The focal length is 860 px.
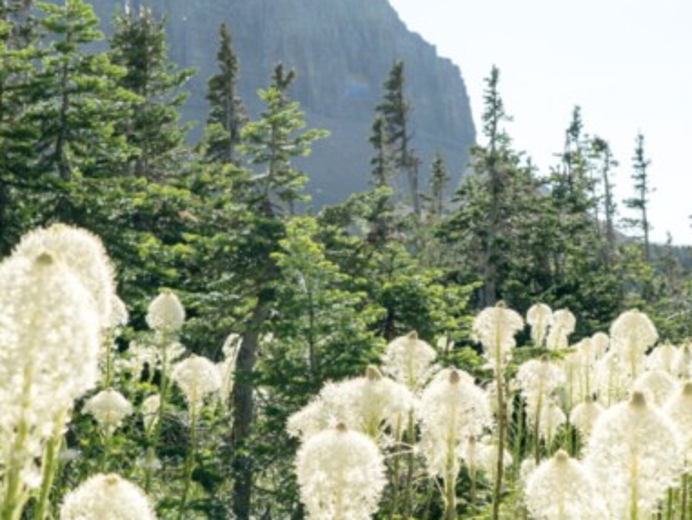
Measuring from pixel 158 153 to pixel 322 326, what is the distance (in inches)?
603

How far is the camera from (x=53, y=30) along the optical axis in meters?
14.1

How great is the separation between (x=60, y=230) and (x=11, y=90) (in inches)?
468

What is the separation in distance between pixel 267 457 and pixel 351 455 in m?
6.33

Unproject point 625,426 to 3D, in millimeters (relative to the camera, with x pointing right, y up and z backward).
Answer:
(1075, -640, -3391)

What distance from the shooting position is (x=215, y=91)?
105ft

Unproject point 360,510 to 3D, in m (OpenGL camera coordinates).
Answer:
(0.05, -0.92, -3.20)

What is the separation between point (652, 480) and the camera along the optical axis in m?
3.29

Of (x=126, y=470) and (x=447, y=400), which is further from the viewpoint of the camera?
(x=126, y=470)

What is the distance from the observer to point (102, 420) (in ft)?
20.6

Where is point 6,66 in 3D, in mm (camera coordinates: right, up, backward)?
(-5446, 3100, -13557)

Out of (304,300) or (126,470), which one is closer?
(126,470)

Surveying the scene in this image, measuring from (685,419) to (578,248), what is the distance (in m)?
26.8

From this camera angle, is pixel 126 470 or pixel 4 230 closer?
pixel 126 470

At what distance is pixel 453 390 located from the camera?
4493mm

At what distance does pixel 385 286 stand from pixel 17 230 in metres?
5.46

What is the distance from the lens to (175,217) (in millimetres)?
16325

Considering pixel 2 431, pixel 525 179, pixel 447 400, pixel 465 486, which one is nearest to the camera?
pixel 2 431

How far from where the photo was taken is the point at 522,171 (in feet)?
115

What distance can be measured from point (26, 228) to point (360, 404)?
902cm

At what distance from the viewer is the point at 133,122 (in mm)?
21958

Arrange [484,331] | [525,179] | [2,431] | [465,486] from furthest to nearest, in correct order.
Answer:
[525,179]
[465,486]
[484,331]
[2,431]

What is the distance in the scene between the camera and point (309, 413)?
5175mm
